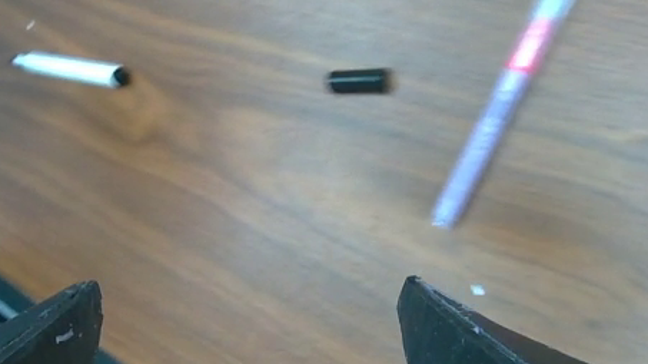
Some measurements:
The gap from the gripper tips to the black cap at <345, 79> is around 180 millimeters.
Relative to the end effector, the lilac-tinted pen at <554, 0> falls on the right.
